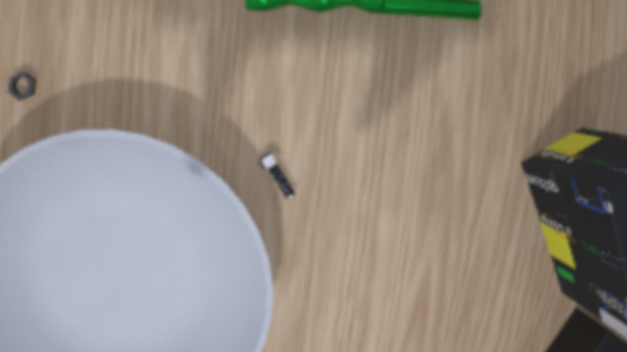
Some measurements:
- Looking at this photo, is the box at (617, 228) or the bolt at (276, 171) farther from where the picture was taken? Reply in plain English.
- The bolt is the farther one.
- How much distance separates the camera from the bowl at (111, 280)? Reply in plain English.
- 27.5 cm or so.
- I need the actual distance from the bolt at (276, 171) to the bowl at (111, 280), not the on-screen one. Reply in plain English.
- Best guess: 10.2 cm.
- Depth estimate for the nut at (13, 86), please. Reply in plain English.
- Approximately 25.1 cm.
- distance from camera to pixel (278, 103)? Reply in plain English.
- About 27.9 cm.
- How far away does pixel (196, 182) sit from the point where this was shot? Reply in plain English.
- 25.3 cm or so.
